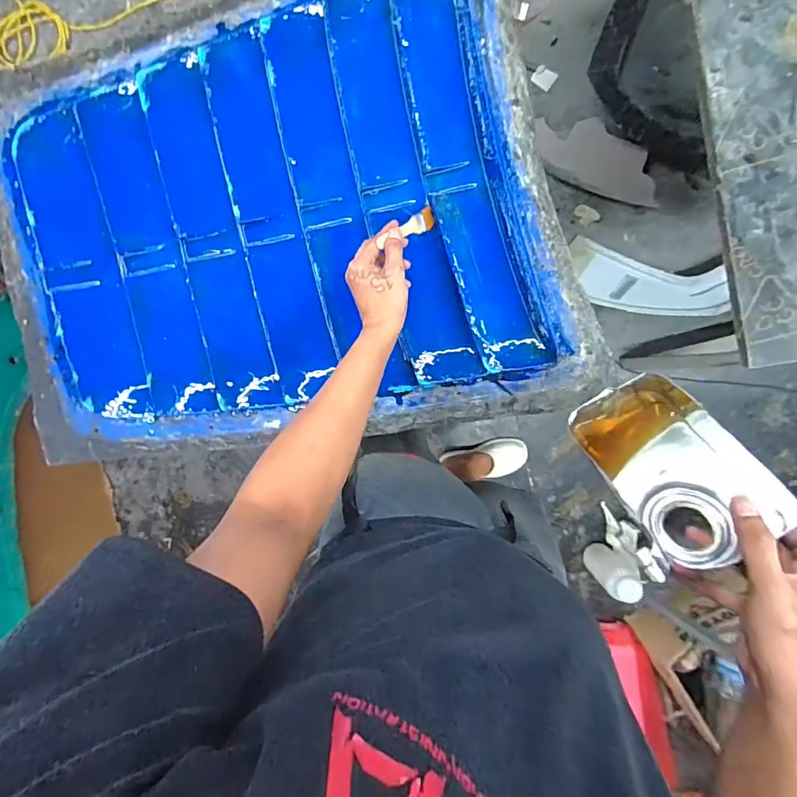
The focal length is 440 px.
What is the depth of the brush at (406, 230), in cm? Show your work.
Opposite edges: (378, 249), (432, 212)
Physical span parallel to the image plane ≈ 8.6 cm
Apparent span = √((432 - 378)² + (249 - 212)²) = 65 px
Depth = focal length · physical span / apparent span = 440 · 8.6 / 65 = 58.2 cm
